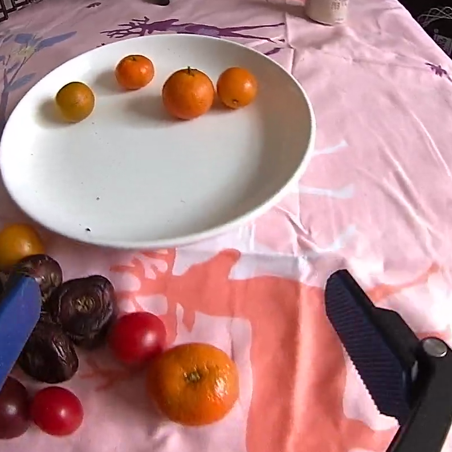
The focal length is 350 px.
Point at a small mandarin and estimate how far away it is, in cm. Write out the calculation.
Position in the image: (134, 71)
Endpoints: (115, 72), (154, 72)
Apparent span = 154 − 115 = 39 px
Physical span ≈ 3.8 cm
Depth = focal length × physical span ÷ apparent span = 350 × 3.8 ÷ 39 = 34.1 cm
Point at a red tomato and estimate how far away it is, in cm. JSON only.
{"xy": [135, 338], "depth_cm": 16.8}
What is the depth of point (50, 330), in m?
0.166
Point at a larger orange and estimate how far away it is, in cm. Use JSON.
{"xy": [188, 93], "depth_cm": 28.1}
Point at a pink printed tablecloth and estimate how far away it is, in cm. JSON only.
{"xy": [389, 158], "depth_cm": 26.0}
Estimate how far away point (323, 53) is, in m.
0.359
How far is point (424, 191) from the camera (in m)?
0.233
